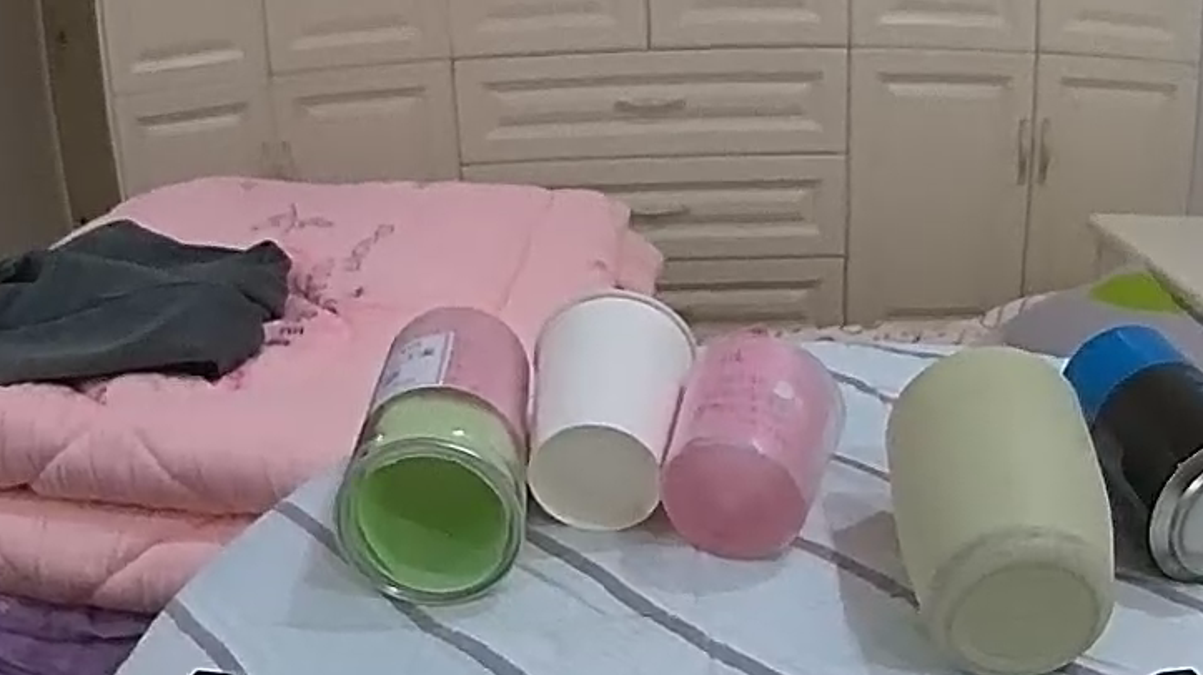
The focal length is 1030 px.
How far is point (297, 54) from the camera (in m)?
1.989
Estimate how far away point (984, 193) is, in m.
2.131
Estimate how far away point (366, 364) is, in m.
1.016
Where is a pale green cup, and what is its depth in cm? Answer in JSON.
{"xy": [999, 531], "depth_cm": 30.3}
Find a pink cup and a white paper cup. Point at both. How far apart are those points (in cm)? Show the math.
Pink cup: pixel (749, 443), depth ≈ 37.2 cm
White paper cup: pixel (608, 409), depth ≈ 39.3 cm
Difference in the image plane ≈ 5.4 cm
Depth difference = 39.3 - 37.2 = 2.1 cm
Distance = sqrt(difference in the image plane^2 + depth difference^2) = sqrt(5.4^2 + 2.1^2) = 5.8 cm
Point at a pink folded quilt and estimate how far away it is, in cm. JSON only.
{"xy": [128, 469], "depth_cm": 85.0}
